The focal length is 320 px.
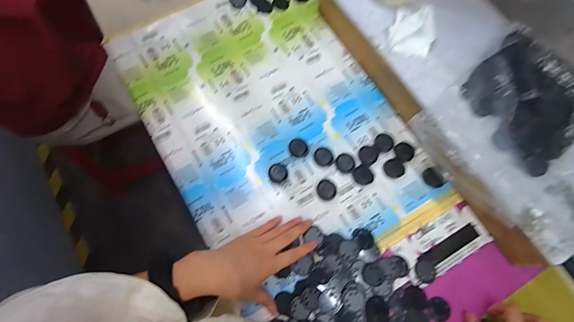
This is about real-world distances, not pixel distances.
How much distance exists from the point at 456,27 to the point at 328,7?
0.647 feet

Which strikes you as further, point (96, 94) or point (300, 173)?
point (96, 94)

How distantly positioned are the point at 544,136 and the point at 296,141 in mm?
319

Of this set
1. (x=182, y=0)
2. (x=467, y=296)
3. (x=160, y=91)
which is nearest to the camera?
(x=467, y=296)

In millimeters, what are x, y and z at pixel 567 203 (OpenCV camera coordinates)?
(349, 53, 396)

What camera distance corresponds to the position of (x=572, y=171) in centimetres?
40.2

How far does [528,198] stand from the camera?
0.391 metres

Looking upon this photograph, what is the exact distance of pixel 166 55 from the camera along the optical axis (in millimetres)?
526

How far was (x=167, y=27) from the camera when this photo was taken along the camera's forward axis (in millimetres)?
540

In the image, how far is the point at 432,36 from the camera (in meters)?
0.451

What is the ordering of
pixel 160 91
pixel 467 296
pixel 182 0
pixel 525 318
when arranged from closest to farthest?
pixel 525 318 < pixel 467 296 < pixel 160 91 < pixel 182 0

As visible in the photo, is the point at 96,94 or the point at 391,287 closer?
the point at 391,287

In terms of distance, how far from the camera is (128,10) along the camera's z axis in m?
0.550

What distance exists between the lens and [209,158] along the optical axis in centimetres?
47.3

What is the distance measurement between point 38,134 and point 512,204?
33.51 inches

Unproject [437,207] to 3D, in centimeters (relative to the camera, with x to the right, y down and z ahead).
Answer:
(21.6, 6.7, 45.6)

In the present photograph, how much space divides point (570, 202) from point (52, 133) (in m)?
0.904

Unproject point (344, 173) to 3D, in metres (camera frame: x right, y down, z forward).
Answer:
(0.084, 0.019, 0.470)

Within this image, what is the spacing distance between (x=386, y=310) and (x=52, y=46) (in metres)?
0.686

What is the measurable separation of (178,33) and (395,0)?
13.94 inches

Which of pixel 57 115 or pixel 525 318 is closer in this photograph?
pixel 525 318

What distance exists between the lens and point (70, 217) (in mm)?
1192

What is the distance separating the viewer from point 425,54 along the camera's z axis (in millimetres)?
454
